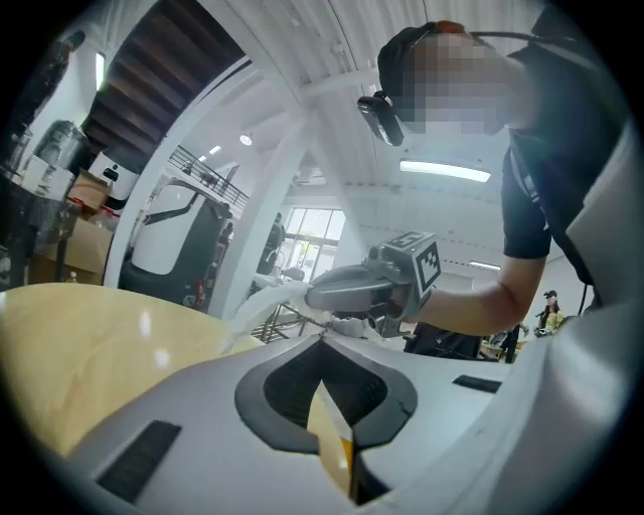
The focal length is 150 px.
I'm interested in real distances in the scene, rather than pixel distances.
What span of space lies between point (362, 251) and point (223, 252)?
4.978 meters

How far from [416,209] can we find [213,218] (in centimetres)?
347.3

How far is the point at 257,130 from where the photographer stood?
4242 mm

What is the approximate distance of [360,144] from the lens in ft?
6.024

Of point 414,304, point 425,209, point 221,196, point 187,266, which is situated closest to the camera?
point 414,304

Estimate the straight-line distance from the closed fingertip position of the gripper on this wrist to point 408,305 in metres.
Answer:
0.122

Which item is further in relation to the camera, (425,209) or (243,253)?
(425,209)

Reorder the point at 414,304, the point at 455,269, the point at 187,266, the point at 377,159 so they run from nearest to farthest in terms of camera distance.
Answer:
the point at 414,304 < the point at 187,266 < the point at 377,159 < the point at 455,269

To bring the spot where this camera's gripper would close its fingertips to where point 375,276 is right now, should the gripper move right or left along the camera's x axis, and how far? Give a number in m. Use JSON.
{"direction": "right", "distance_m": 0.064}

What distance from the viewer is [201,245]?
3.853 feet

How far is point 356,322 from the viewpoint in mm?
2887

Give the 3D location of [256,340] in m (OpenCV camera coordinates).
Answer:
(-0.181, 0.224, 0.366)

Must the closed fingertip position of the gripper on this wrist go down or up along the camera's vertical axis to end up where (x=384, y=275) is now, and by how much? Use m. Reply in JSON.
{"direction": "up", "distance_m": 0.031}

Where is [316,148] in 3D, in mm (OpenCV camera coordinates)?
(-85, -1520, 1835)

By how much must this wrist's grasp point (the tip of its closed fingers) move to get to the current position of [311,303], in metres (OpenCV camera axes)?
(-0.021, -0.002, 0.058)

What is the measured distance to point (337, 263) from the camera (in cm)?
602.6

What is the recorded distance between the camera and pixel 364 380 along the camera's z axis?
0.211 feet

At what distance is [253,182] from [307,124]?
657.6 cm

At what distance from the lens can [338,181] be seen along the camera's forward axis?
2.562 meters

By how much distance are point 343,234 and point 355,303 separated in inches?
246.73

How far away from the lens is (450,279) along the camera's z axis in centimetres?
468.8

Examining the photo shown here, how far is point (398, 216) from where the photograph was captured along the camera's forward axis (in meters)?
3.342

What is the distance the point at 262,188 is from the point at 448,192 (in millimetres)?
2847

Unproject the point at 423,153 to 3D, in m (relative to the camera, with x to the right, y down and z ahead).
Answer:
(1.354, -1.417, 1.592)

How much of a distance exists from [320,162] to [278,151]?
91.9cm

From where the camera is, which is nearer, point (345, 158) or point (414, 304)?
point (414, 304)
